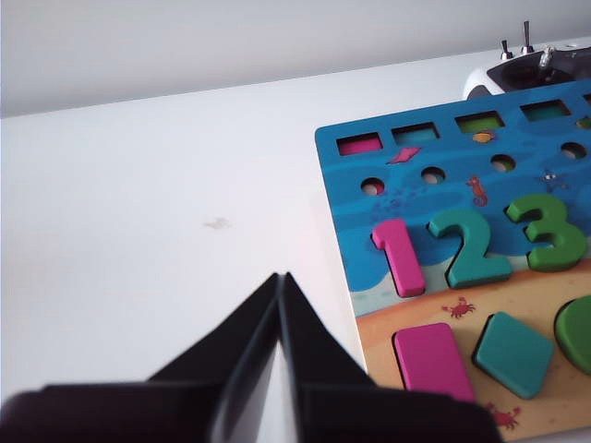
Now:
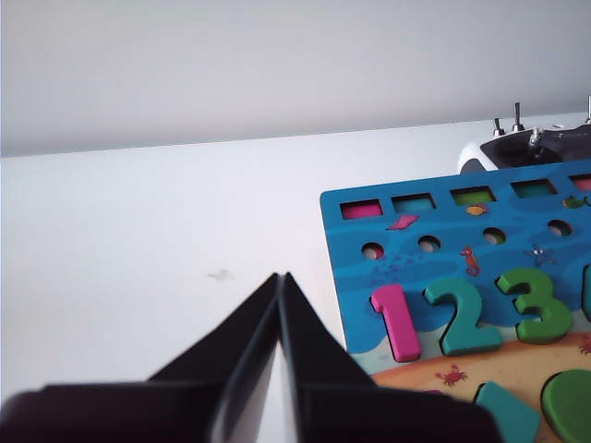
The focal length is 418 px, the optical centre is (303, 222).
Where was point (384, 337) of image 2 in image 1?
[387, 273]
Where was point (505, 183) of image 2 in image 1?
[514, 106]
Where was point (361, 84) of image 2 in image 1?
[357, 17]
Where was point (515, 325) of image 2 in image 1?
[526, 253]
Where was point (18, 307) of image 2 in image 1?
[13, 267]
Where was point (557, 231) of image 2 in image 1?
[570, 154]
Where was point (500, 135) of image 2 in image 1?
[507, 58]
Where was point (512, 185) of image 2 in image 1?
[522, 108]
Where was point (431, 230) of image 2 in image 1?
[435, 161]
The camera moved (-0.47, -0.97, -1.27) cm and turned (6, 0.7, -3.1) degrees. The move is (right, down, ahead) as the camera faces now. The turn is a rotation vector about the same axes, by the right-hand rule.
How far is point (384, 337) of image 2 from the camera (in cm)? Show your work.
Match in image 1: (387, 273)
Lens distortion: small
Without the rotation = (387, 273) rotated by (-6, -0.7, 3.1) degrees = (379, 322)
Disparity in y = 322 - 337 = -15 px
Pixels from centre = 322 - 222 = 100 px
Depth = (focal length × move down - pixels from centre × move ahead) / disparity = (418 × (-0.97) - 100 × (-1.27)) / (-15) = (-405.46 - (-127)) / (-15) = -278.46 / (-15) = 18.6 cm
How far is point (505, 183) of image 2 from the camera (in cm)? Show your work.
Match in image 1: (514, 106)
Lens distortion: small
Without the rotation = (514, 106) rotated by (-6, -0.7, 3.1) degrees = (508, 164)
Disparity in y = 164 - 183 = -19 px
Pixels from centre = 164 - 222 = -58 px
Depth = (focal length × move down - pixels from centre × move ahead) / disparity = (418 × (-0.97) - (-58) × (-1.27)) / (-19) = (-405.46 - 73.66) / (-19) = -479.12 / (-19) = 25.2 cm
